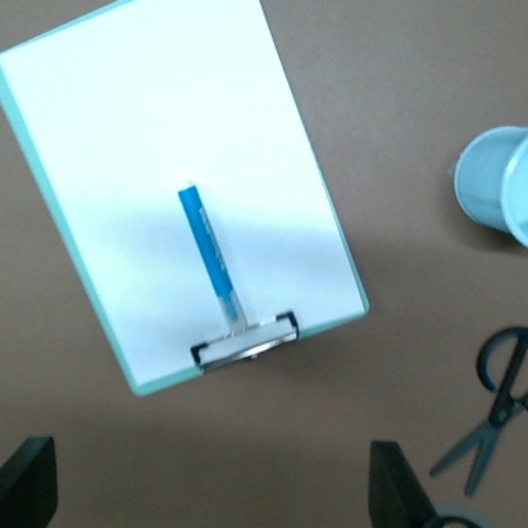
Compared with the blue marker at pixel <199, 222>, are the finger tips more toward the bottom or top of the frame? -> Bottom.
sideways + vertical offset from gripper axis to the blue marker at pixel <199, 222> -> 3.0 centimetres left, 5.8 centimetres up.
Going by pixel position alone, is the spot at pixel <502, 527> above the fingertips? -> No.
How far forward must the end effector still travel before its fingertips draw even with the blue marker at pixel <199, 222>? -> ~27.8 centimetres.
